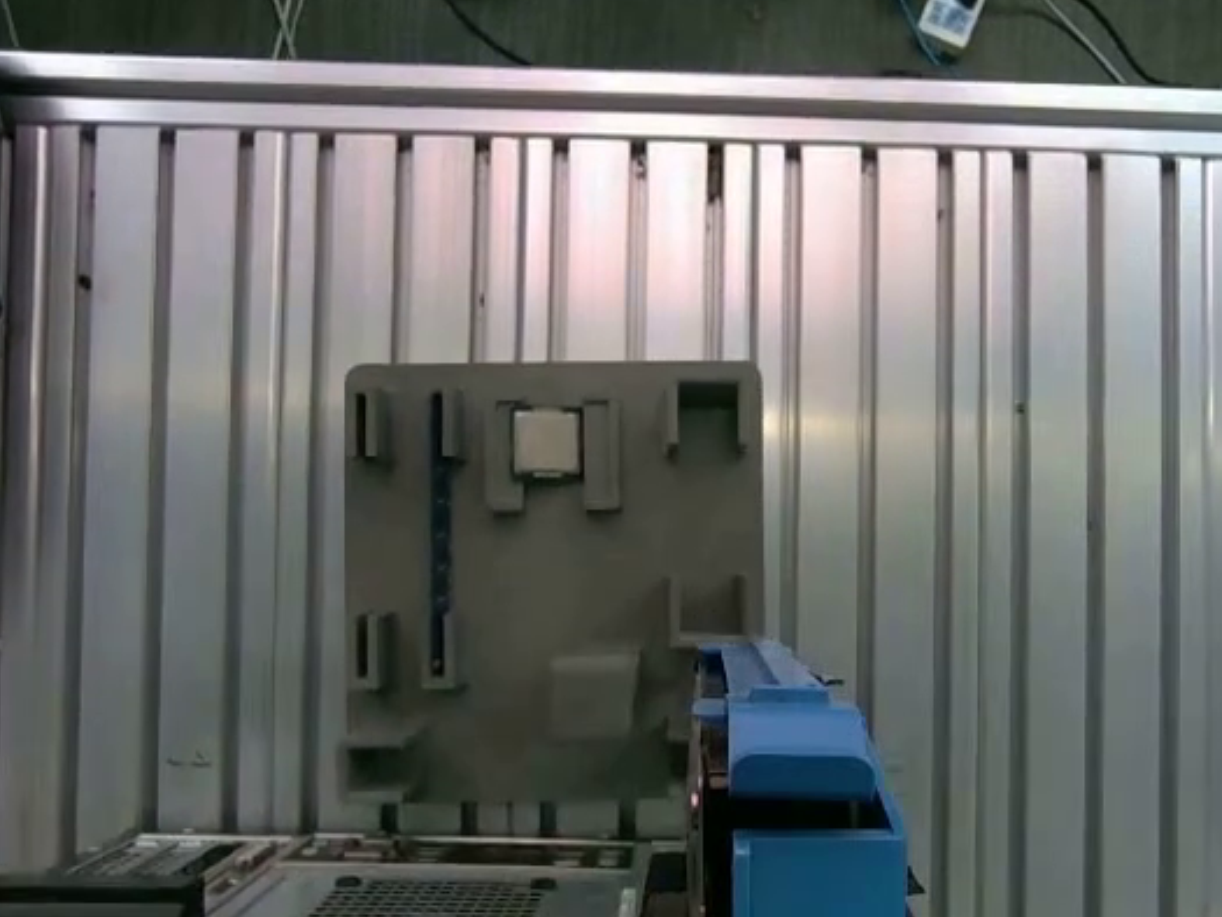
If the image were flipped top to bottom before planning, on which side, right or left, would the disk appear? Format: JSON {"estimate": "right"}
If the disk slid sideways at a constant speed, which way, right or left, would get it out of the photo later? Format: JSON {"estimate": "left"}
